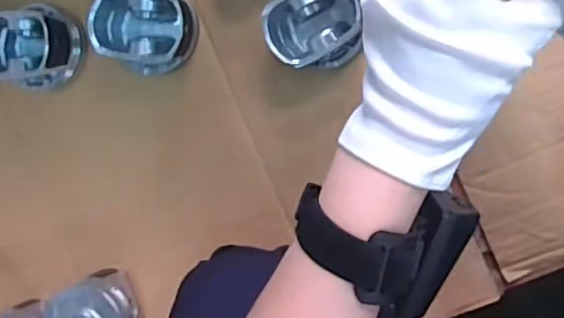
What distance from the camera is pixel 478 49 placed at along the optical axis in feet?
0.84

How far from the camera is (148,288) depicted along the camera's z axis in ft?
1.77

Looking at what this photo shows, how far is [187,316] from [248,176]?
129mm

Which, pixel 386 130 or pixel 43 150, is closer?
pixel 386 130

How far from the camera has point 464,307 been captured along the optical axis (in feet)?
1.55

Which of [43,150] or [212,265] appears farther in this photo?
[43,150]

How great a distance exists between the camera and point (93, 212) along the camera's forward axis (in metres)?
0.55

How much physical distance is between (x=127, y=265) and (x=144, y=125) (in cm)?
12.4

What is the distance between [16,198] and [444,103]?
441 mm

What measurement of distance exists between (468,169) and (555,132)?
7.3 centimetres

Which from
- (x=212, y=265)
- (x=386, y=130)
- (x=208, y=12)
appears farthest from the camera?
(x=208, y=12)

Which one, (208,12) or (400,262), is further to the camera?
(208,12)

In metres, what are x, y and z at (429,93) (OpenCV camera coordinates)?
(0.068, -0.030, 0.265)

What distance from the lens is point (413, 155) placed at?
27.3cm

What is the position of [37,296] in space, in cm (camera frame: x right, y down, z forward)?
(-21.6, 11.9, 57.2)

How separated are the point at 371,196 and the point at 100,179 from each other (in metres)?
0.33

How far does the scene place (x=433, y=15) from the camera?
0.818 feet

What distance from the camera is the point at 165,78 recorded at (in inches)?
20.32

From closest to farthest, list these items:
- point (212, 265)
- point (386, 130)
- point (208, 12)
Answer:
point (386, 130) < point (212, 265) < point (208, 12)

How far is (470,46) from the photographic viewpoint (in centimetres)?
25.5

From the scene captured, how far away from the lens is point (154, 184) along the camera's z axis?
21.03 inches

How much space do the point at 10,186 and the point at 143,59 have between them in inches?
7.48

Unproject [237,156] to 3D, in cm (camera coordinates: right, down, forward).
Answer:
(-3.6, -0.4, 51.6)
